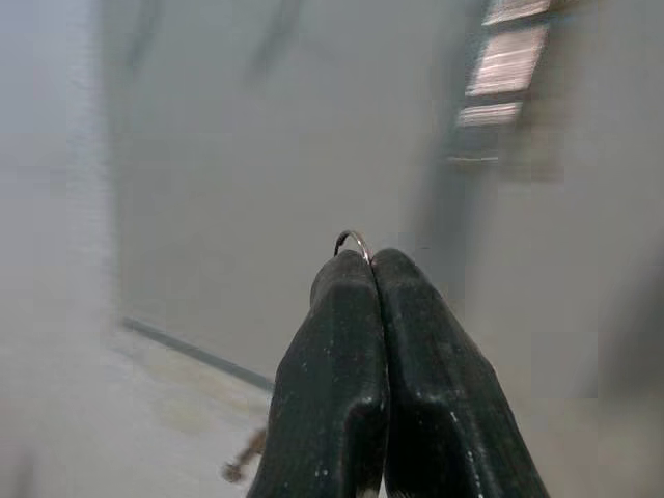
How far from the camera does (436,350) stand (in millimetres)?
63

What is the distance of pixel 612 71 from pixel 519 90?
20 millimetres

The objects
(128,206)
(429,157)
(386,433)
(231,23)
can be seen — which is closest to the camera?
(386,433)

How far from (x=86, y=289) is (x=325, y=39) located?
0.667 ft

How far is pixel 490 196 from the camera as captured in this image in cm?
12.0

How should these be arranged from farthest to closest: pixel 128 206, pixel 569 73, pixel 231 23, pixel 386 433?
pixel 128 206, pixel 231 23, pixel 569 73, pixel 386 433

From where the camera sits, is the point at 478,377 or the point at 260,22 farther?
the point at 260,22

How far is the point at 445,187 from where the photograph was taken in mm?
126

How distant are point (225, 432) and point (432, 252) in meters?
0.146

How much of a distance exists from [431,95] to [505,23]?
0.025 metres

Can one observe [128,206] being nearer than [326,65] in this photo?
No

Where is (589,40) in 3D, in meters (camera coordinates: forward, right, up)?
(0.099, 0.061, 0.048)

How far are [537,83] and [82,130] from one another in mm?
212

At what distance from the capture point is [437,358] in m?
0.062

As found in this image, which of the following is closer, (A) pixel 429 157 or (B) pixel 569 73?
(B) pixel 569 73

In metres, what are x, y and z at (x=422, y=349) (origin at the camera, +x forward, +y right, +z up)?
(0.063, 0.013, -0.016)

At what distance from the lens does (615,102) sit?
0.100m

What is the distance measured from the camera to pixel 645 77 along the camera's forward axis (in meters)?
0.096

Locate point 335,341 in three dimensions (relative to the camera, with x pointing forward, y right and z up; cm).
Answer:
(6.3, 0.0, -1.5)

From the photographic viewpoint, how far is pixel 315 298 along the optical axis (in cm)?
7.7

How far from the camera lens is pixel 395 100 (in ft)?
0.418

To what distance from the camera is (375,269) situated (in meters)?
0.095

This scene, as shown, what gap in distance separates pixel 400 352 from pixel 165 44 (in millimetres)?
165
